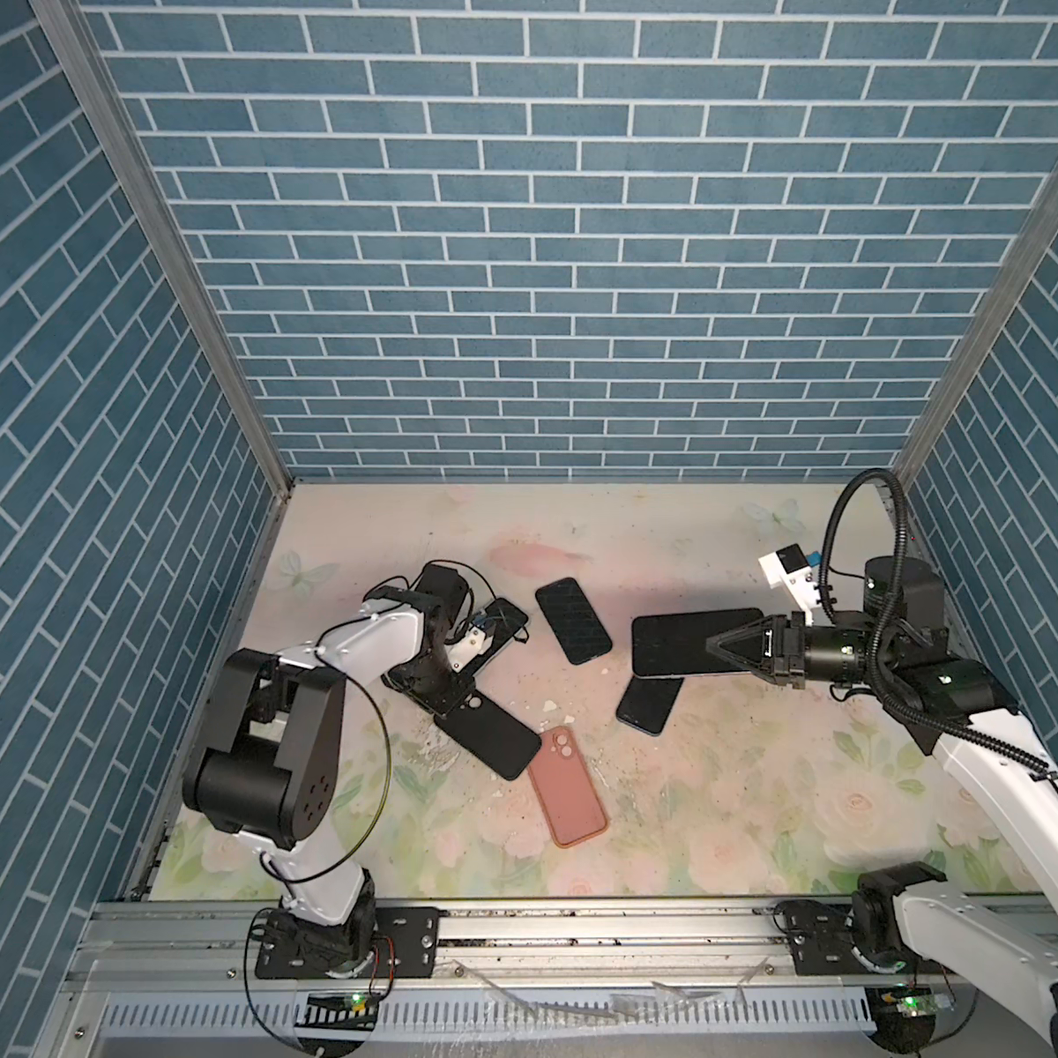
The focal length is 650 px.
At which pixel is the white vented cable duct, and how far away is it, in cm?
(802, 1011), 71.4 cm
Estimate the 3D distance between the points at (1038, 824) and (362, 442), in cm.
109.9
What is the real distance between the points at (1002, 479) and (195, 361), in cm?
125.2
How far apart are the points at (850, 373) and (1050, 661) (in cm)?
52.6
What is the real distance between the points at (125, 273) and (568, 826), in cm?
91.4
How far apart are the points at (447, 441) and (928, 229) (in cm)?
82.5
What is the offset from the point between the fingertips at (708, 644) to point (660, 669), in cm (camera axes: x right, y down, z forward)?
-5.1, 2.8, 0.7
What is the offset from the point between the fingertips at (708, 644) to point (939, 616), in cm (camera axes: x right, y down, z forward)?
18.3, -4.5, -12.0
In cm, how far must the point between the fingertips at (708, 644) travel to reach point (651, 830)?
29.5
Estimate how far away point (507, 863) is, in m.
0.811
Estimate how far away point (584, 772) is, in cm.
88.4
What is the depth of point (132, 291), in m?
0.855
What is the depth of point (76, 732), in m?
0.744
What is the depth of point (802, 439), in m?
1.199
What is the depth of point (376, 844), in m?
0.829
